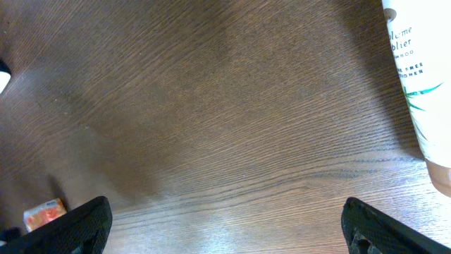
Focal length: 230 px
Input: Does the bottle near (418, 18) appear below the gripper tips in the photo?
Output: no
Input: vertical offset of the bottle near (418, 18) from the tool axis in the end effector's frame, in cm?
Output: up: 7.3
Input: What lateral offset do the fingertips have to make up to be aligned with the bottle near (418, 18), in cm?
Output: right: 10.2
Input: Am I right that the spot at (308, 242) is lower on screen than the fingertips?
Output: yes
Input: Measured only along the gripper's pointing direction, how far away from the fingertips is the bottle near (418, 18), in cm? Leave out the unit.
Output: 6.0
